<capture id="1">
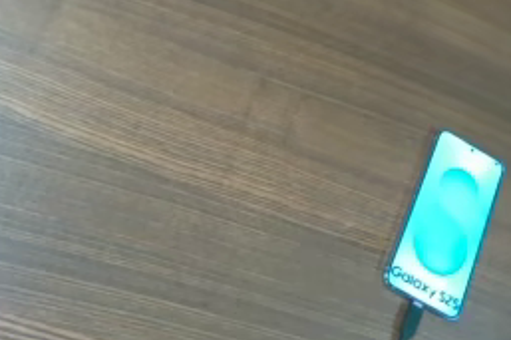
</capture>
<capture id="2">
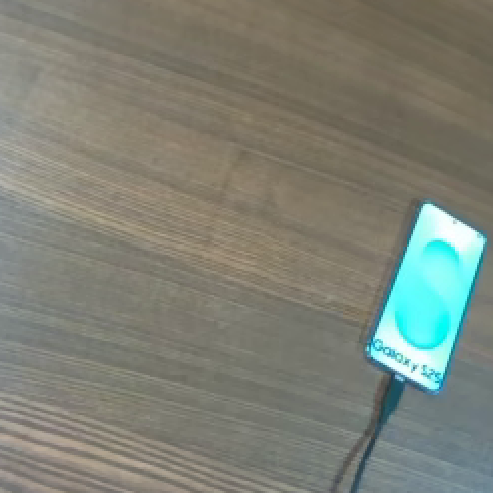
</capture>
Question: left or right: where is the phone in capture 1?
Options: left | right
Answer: right

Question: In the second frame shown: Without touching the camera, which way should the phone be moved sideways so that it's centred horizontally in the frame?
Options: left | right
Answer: left

